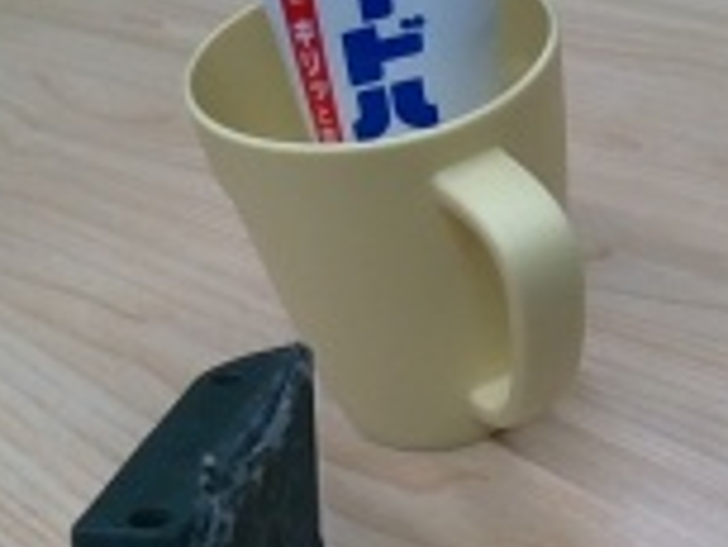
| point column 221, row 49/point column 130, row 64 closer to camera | point column 221, row 49 |
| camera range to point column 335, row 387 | 278 mm |
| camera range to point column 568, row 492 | 257 mm |
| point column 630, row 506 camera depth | 249 mm |
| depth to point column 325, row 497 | 275 mm |
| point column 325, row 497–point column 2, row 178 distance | 235 mm |
